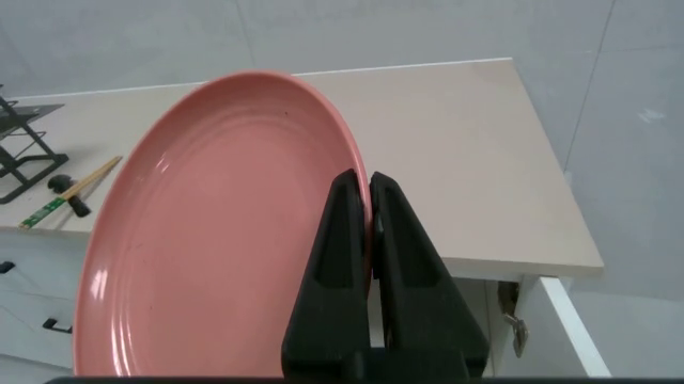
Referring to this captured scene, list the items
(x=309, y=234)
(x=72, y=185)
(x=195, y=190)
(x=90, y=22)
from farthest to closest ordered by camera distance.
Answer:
1. (x=90, y=22)
2. (x=72, y=185)
3. (x=195, y=190)
4. (x=309, y=234)

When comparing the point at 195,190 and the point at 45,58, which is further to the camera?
the point at 45,58

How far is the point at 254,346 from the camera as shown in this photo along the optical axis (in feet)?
0.45

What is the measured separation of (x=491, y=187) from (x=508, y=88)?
12.38 inches

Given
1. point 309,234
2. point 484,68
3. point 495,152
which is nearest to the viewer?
point 309,234

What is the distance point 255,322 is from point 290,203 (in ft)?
0.17

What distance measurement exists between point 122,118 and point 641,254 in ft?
4.87

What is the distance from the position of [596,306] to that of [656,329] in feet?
0.47

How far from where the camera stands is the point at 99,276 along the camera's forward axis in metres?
0.18

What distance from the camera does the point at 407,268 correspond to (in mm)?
86

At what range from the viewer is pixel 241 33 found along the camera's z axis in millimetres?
889

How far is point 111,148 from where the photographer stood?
719 millimetres

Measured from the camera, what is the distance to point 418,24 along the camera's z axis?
2.523 feet

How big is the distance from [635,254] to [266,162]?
1.27m

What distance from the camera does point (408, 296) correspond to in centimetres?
7.8

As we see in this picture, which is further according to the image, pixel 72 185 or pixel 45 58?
pixel 45 58

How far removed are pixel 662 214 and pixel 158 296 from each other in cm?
121.7

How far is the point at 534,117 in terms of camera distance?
55.3cm

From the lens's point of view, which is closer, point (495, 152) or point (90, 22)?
point (495, 152)

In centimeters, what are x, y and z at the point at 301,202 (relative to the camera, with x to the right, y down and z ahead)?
(-1.5, 0.4, 14.3)

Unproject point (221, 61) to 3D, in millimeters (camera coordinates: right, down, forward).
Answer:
(-321, -364, 956)

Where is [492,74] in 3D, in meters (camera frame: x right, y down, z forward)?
(0.314, -0.245, 0.710)

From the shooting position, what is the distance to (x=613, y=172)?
2.892 ft
